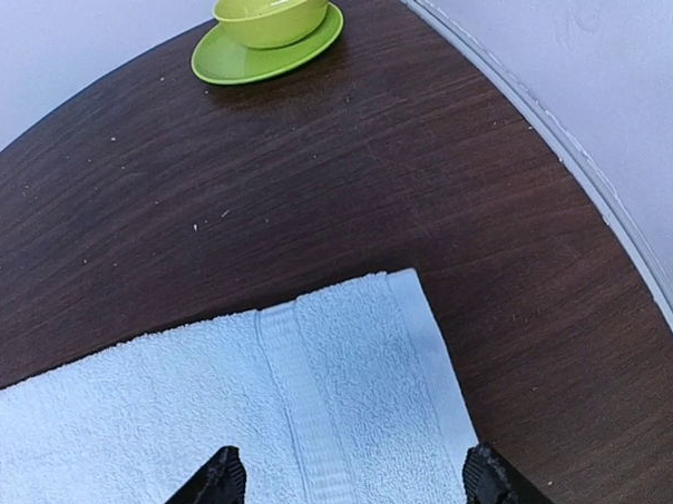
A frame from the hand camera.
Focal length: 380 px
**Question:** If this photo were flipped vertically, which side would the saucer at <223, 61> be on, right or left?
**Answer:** left

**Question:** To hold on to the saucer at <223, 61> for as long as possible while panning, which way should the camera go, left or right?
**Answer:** left

